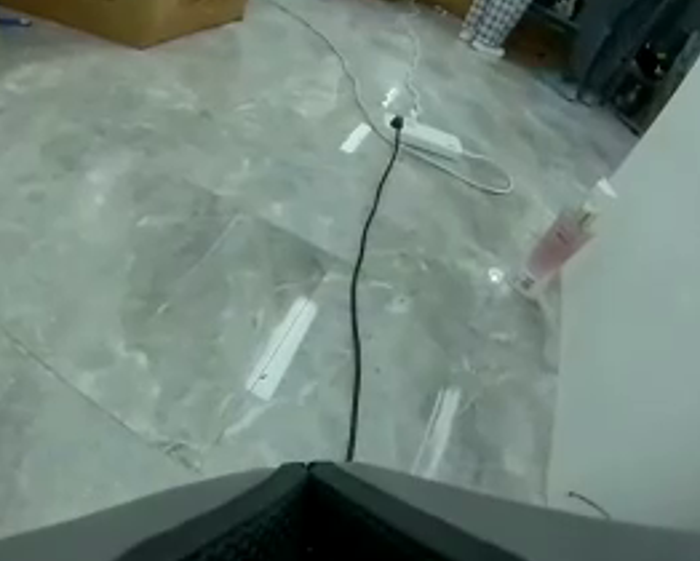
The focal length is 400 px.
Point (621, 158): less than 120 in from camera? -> yes
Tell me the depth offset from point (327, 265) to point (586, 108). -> 60.9 in
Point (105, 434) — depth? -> 14.6 in
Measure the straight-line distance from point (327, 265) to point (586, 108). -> 93.2 in
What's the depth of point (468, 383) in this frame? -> 23.2 in
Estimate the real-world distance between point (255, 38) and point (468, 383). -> 49.7 in
